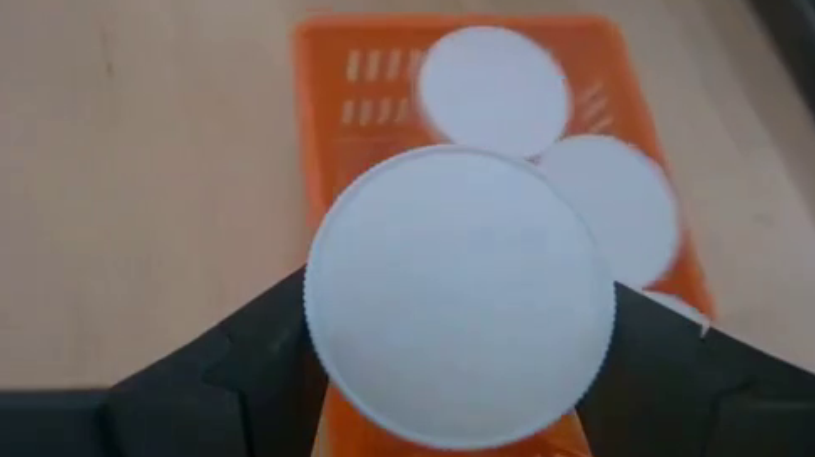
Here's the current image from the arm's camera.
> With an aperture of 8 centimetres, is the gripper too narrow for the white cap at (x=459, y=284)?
no
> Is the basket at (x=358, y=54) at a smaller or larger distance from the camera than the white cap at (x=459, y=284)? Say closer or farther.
farther
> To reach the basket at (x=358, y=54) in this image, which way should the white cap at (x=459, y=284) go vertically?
up
